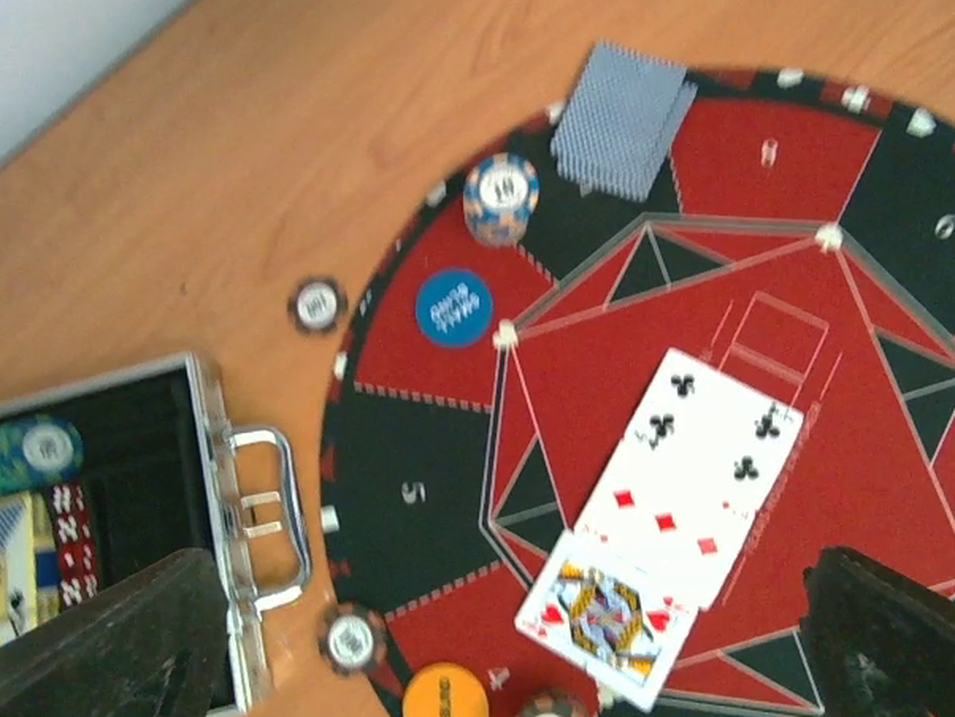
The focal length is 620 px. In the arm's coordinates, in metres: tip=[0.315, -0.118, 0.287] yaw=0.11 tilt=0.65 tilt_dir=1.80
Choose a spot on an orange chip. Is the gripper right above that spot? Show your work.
Orange chip: pixel (446, 705)
Going straight down, the gripper lands at: (557, 519)
Gap right in the image ≈ -0.064 m
Gap up in the image ≈ -0.102 m
Image right, in the arm's axes = (cos(yaw), sin(yaw)) = (cos(0.11), sin(0.11)) = (0.994, 0.110)
Image up, in the arm's axes = (-sin(yaw), cos(yaw)) = (-0.110, 0.994)
Move = gap right · image right + gap up · image up = -0.064 · (0.994, 0.110) + (-0.102) · (-0.110, 0.994) = (-0.052, -0.108) m
Goal = tip + move = (0.315, -0.118) + (-0.052, -0.108) = (0.263, -0.226) m
Distance to move = √((-0.052)² + (-0.108)²) = 0.120 m
Lined up (within 0.02 m)? 0.120 ≥ 0.02, so no
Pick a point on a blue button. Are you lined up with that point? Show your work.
Blue button: pixel (452, 302)
Going straight down, the gripper lands at: (557, 519)
Gap right in the image ≈ -0.062 m
Gap up in the image ≈ 0.131 m
Image right, in the arm's axes = (cos(yaw), sin(yaw)) = (cos(0.11), sin(0.11)) = (0.994, 0.110)
Image up, in the arm's axes = (-sin(yaw), cos(yaw)) = (-0.110, 0.994)
Move = gap right · image right + gap up · image up = -0.062 · (0.994, 0.110) + 0.131 · (-0.110, 0.994) = (-0.076, 0.123) m
Goal = tip + move = (0.315, -0.118) + (-0.076, 0.123) = (0.239, 0.005) m
Distance to move = √((-0.076)² + 0.123²) = 0.145 m
Lined up (within 0.02 m)? 0.145 ≥ 0.02, so no
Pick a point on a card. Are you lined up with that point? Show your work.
Card: pixel (594, 609)
Going straight down, the gripper lands at: (557, 519)
Gap right in the image ≈ 0.020 m
Gap up in the image ≈ -0.049 m
Image right, in the arm's axes = (cos(yaw), sin(yaw)) = (cos(0.11), sin(0.11)) = (0.994, 0.110)
Image up, in the arm's axes = (-sin(yaw), cos(yaw)) = (-0.110, 0.994)
Move = gap right · image right + gap up · image up = 0.020 · (0.994, 0.110) + (-0.049) · (-0.110, 0.994) = (0.025, -0.047) m
Goal = tip + move = (0.315, -0.118) + (0.025, -0.047) = (0.340, -0.165) m
Distance to move = √(0.025² + (-0.047)²) = 0.053 m
Lined up (within 0.02 m)? 0.053 ≥ 0.02, so no
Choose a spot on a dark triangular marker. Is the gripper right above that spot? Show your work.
Dark triangular marker: pixel (914, 371)
Going straight down, the gripper lands at: (557, 519)
Gap right in the image ≈ 0.206 m
Gap up in the image ≈ 0.081 m
Image right, in the arm's axes = (cos(yaw), sin(yaw)) = (cos(0.11), sin(0.11)) = (0.994, 0.110)
Image up, in the arm's axes = (-sin(yaw), cos(yaw)) = (-0.110, 0.994)
Move = gap right · image right + gap up · image up = 0.206 · (0.994, 0.110) + 0.081 · (-0.110, 0.994) = (0.196, 0.103) m
Goal = tip + move = (0.315, -0.118) + (0.196, 0.103) = (0.511, -0.015) m
Distance to move = √(0.196² + 0.103²) = 0.221 m
Lined up (within 0.02 m)? 0.221 ≥ 0.02, so no
